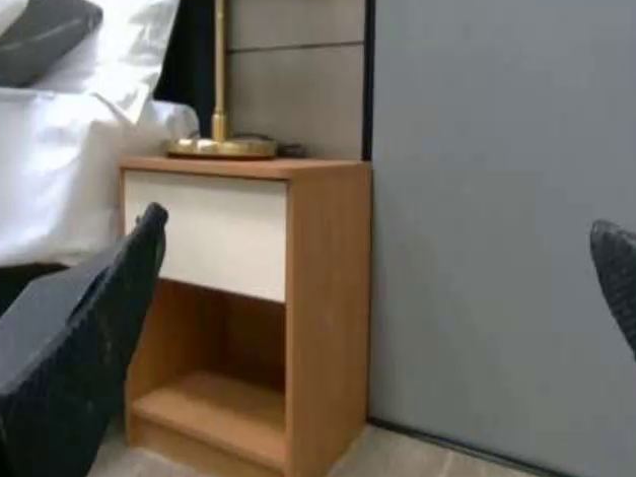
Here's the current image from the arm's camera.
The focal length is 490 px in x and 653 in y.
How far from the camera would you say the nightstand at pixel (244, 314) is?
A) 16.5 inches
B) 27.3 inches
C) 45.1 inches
C
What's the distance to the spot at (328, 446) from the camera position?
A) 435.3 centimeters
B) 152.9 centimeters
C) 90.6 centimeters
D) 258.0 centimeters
C
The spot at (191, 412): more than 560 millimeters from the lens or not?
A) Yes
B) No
A
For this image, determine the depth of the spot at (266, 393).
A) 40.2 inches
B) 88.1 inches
A
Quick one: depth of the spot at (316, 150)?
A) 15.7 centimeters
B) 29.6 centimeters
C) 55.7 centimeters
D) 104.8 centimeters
D
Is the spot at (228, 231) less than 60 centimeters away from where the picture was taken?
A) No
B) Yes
A
